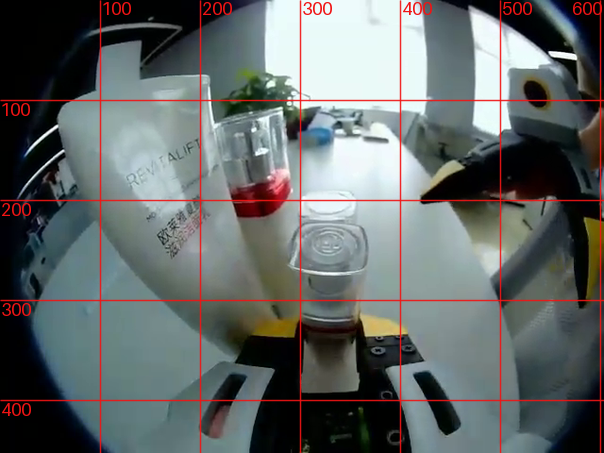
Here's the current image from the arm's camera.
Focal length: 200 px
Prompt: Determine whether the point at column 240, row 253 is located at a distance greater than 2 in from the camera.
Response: yes

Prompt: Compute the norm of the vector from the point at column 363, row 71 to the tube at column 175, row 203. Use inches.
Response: That's roughly 87.9 in.

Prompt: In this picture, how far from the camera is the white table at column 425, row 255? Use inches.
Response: 9.0 in.

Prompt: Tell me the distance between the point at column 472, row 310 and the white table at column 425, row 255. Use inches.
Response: Best guess: 3.8 in.

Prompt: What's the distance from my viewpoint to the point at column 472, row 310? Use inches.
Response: About 6.1 in from the camera.

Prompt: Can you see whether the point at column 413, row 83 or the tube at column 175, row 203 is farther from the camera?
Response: The point at column 413, row 83 is the more distant one.

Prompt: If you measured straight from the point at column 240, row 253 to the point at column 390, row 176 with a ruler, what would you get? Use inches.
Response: Best guess: 17.1 in.

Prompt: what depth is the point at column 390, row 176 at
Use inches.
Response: Maybe 17.4 in.

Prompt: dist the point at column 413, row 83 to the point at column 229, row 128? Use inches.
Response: 89.0 in or so.

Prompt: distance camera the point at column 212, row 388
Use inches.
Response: About 1.7 in from the camera.

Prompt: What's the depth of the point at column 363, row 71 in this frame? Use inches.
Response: 59.4 in, roughly.

